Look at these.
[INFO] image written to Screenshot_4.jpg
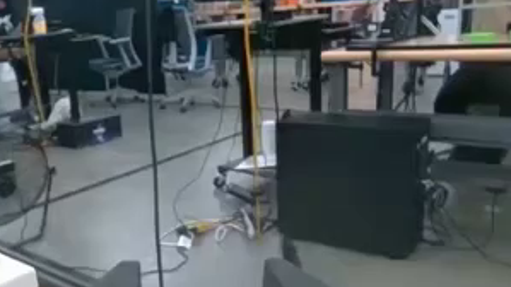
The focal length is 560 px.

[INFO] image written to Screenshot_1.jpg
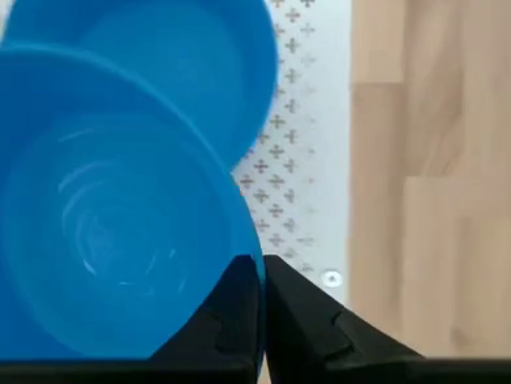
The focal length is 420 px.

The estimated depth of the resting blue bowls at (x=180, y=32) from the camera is 0.21 m.
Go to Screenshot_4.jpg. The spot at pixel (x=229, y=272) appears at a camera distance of 2.11 m.
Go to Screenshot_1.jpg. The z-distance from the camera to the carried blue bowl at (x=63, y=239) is 0.14 m.
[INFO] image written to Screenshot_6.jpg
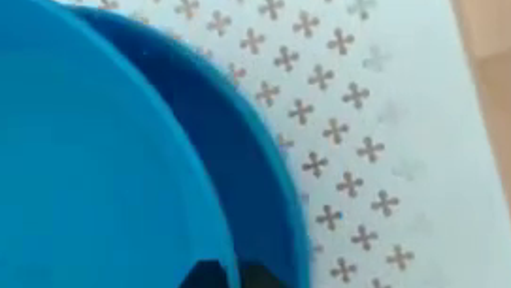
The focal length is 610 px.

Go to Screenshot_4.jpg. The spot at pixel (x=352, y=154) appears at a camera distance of 2.22 m.
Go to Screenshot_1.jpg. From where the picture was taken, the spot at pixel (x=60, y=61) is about 0.10 m away.
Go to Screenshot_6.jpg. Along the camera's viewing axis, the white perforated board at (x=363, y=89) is 0.18 m out.
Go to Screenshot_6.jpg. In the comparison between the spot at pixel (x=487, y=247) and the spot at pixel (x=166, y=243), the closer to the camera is the spot at pixel (x=166, y=243).
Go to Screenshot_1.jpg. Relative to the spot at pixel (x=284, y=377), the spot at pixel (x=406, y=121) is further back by 0.29 m.
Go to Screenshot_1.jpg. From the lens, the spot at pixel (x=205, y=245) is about 0.14 m away.
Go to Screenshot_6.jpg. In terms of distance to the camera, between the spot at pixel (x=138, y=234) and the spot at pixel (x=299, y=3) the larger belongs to the spot at pixel (x=299, y=3).
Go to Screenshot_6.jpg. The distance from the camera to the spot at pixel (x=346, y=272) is 0.18 m.
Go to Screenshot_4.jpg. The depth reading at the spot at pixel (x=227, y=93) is 4.71 m.
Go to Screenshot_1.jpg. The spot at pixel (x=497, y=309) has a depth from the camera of 0.38 m.
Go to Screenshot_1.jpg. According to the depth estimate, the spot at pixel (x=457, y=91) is 0.37 m from the camera.
